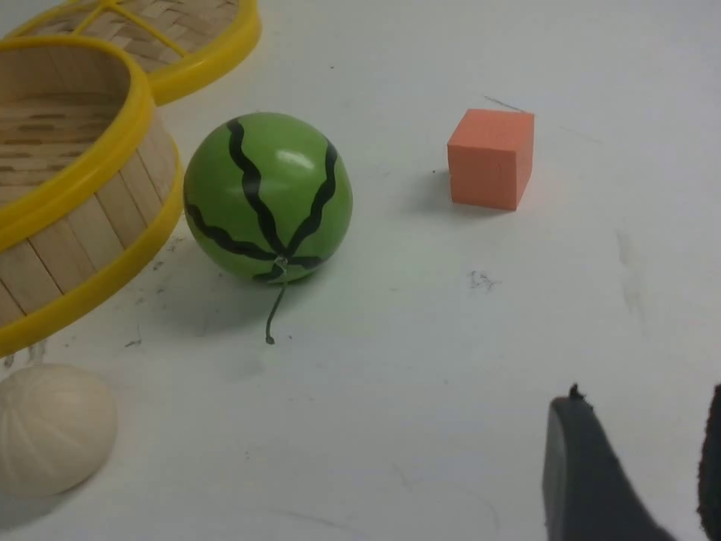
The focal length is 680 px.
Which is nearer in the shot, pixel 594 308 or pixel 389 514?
pixel 389 514

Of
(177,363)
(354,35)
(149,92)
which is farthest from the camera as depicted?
(354,35)

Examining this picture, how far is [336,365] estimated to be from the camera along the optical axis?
0.961ft

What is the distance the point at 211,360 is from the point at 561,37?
32.0 centimetres

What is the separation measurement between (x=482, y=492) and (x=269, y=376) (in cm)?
10.5

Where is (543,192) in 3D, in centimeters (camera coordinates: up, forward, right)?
(4.0, 35.0, 9.4)

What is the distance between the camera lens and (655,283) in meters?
0.292

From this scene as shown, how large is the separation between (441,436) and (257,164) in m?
0.133

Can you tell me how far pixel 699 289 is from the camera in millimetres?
286

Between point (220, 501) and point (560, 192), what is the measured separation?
220 millimetres

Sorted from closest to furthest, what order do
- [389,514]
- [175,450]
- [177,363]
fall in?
[389,514]
[175,450]
[177,363]

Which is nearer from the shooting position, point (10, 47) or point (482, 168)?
point (482, 168)

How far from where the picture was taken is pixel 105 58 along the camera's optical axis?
40.3 cm

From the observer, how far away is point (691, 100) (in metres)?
0.383

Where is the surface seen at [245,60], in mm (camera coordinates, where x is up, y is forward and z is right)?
(158, 520, -87)

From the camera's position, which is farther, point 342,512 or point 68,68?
point 68,68

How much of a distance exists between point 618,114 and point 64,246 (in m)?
0.301

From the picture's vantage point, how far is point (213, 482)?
0.858 feet

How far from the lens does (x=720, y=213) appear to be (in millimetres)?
315

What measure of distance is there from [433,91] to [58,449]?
30.5 centimetres

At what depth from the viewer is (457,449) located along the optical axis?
25.3 centimetres

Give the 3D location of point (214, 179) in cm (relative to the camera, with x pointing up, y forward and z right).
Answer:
(3.8, 28.8, -6.1)

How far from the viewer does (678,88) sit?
0.392m
